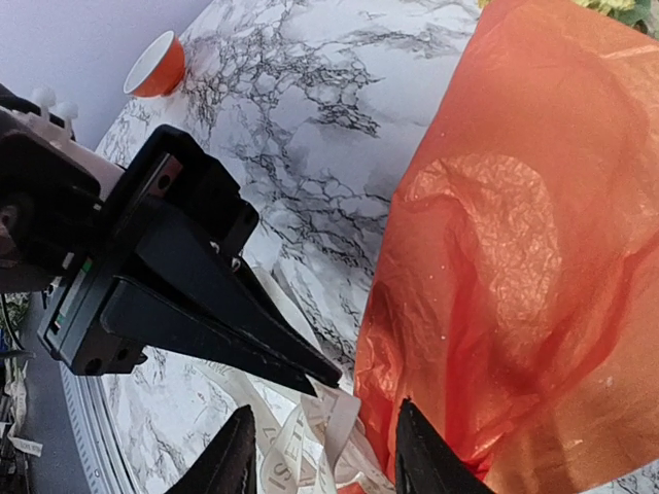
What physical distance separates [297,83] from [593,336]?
1.007 feet

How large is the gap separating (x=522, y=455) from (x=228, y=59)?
0.49 metres

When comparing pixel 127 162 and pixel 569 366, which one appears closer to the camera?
pixel 569 366

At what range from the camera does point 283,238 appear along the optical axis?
0.26m

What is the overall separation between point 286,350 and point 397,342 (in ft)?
0.19

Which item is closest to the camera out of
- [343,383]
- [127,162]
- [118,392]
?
[343,383]

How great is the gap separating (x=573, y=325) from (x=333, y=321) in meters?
0.14

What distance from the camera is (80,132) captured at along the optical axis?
0.59 meters

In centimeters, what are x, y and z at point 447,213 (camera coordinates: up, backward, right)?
(1.4, -15.8, 5.9)

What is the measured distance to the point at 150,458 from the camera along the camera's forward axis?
262mm

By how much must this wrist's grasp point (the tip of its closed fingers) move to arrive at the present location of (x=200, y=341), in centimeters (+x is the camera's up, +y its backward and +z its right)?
(2.2, -0.9, -3.8)

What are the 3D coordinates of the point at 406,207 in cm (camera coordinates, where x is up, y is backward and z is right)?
(1.8, -16.8, 4.1)

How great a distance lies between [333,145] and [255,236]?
0.302 ft

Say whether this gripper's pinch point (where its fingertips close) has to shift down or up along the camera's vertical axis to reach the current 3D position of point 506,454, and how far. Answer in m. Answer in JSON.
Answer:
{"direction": "down", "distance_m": 0.026}

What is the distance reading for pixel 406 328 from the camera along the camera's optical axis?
0.14 meters

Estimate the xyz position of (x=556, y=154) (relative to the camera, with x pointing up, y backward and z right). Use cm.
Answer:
(3.9, -12.7, 10.2)

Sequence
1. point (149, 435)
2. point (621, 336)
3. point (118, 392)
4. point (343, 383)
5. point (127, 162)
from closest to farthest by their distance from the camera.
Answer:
point (621, 336) → point (343, 383) → point (149, 435) → point (118, 392) → point (127, 162)

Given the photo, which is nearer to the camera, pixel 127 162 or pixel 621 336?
pixel 621 336

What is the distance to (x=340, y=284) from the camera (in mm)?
222

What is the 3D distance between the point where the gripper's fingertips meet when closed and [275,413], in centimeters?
12.5

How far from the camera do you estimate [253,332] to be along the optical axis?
0.346ft

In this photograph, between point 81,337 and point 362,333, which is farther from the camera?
point 362,333

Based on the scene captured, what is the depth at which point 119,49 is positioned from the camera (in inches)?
21.46

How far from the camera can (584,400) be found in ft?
0.29

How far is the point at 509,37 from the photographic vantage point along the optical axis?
144mm

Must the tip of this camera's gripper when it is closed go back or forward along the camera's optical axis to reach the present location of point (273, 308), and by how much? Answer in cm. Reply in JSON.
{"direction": "forward", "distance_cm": 4.6}

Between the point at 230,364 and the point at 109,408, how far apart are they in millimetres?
330
